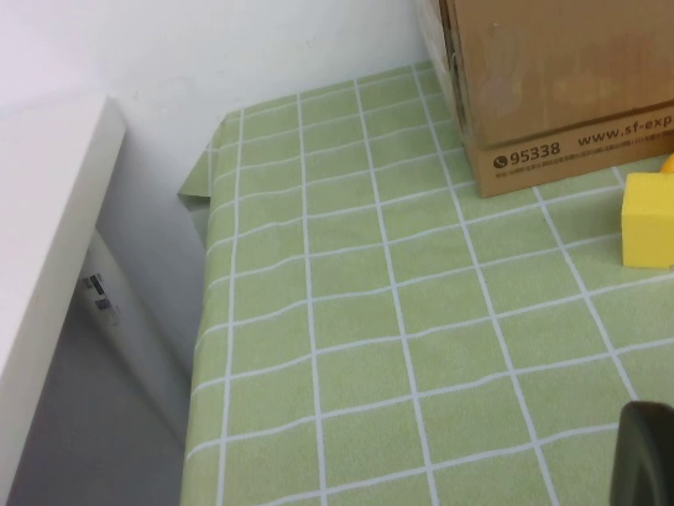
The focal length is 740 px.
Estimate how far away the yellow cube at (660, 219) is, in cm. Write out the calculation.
Physical size ≈ 5.0 cm
Opposite edges: (660, 173), (660, 267)
Size in the image = 267 - 173 = 94 px
Depth = focal length × physical size / size in the image = 740 × 5.0 / 94 = 39.4 cm
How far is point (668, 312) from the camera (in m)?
0.376
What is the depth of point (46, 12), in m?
0.589
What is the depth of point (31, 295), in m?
0.463
